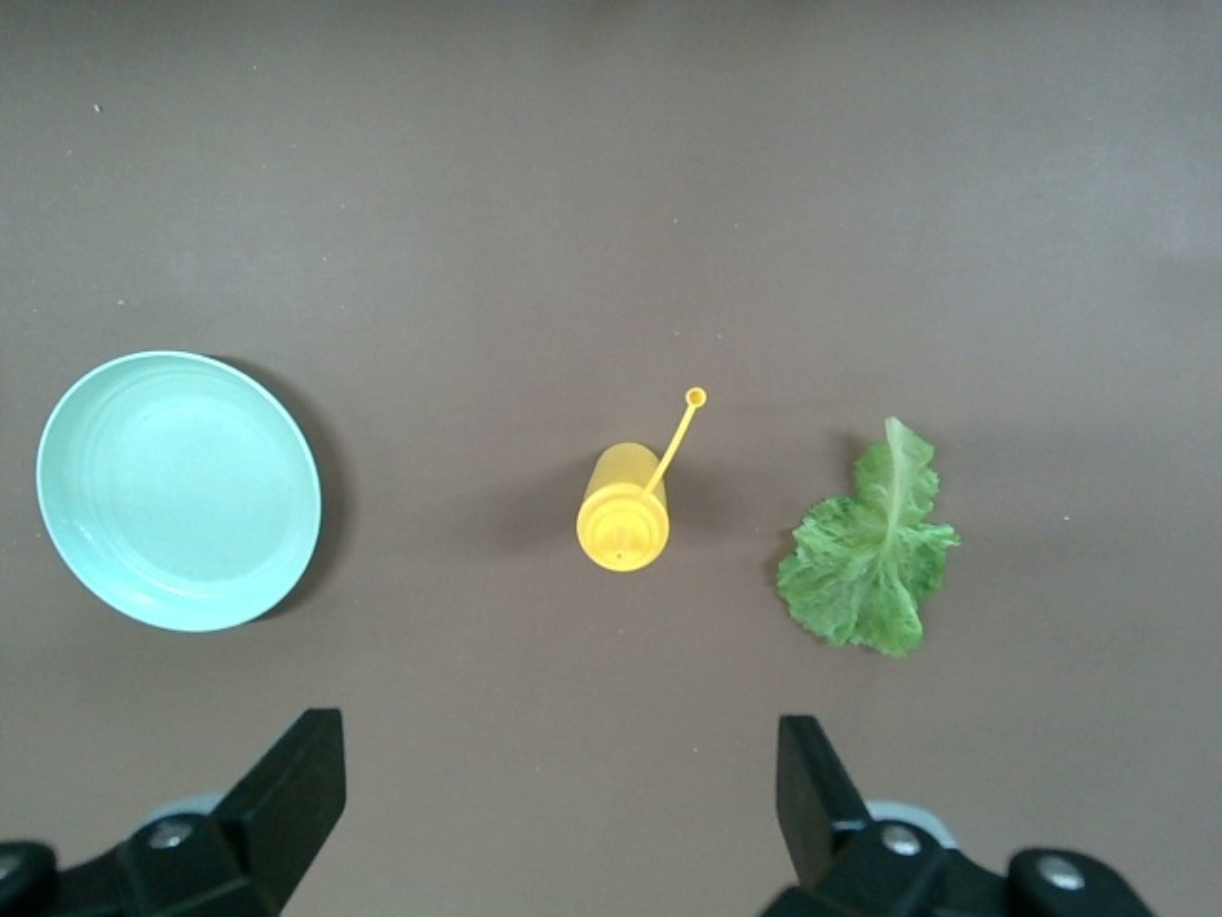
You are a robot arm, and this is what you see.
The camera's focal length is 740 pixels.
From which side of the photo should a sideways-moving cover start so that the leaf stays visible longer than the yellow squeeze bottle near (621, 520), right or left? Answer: left
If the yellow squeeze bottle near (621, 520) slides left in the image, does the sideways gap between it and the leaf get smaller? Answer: no
